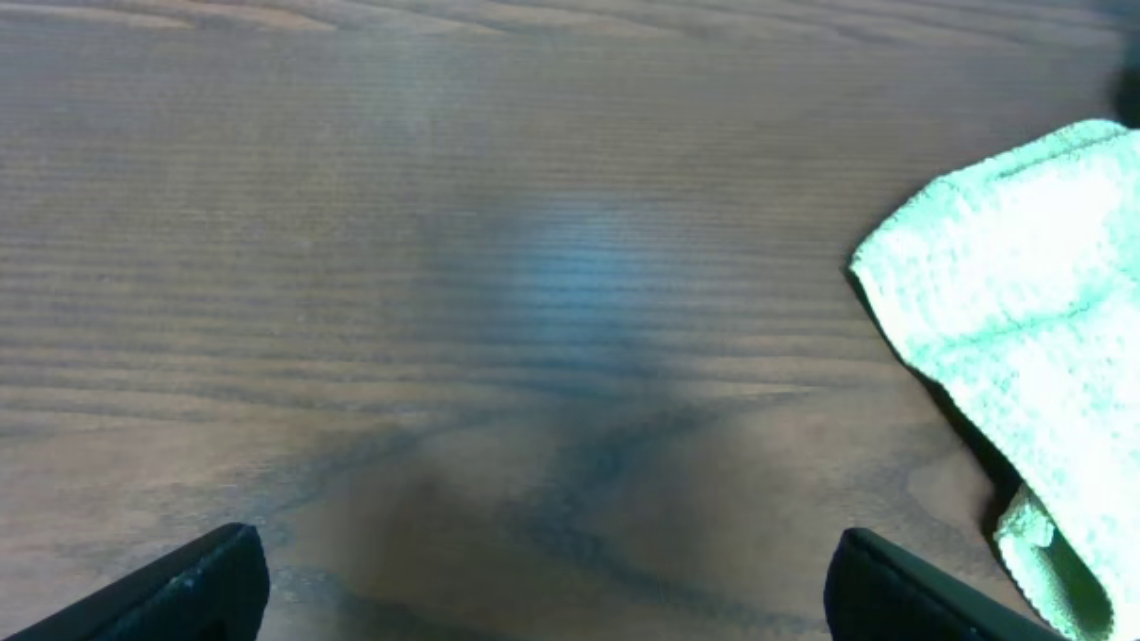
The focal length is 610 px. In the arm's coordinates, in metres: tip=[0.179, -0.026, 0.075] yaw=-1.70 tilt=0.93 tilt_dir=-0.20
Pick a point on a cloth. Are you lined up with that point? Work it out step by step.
Cloth: pixel (995, 270)
Spot straight below the gripper: (508, 600)
Gap right in the picture ≈ 0.184 m
Gap up in the picture ≈ 0.119 m
Picture right, in the arm's axes = (cos(yaw), sin(yaw)) = (cos(-1.70), sin(-1.70)) = (-0.129, -0.992)
Picture up, in the arm's axes = (-sin(yaw), cos(yaw)) = (0.992, -0.129)
Move = gap right × picture right + gap up × picture up = 0.184 × (-0.129, -0.992) + 0.119 × (0.992, -0.129) = (0.094, -0.198) m
New position = tip + move = (0.179, -0.026) + (0.094, -0.198) = (0.273, -0.224) m
Length of the move = √(0.094² + (-0.198)²) = 0.219 m
Lined up (within 0.02 m)? 0.219 ≥ 0.02, so no
